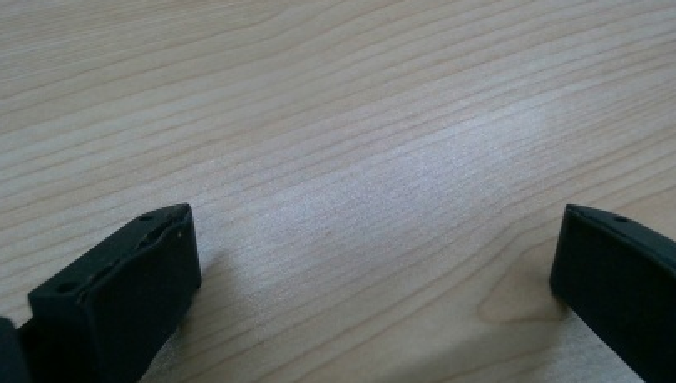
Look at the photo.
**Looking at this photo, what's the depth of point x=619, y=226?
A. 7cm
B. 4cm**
A. 7cm

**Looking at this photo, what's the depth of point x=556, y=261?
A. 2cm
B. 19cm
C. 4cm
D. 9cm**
D. 9cm

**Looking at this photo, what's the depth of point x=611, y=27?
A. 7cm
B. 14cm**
B. 14cm

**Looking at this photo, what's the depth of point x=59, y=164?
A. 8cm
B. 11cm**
B. 11cm

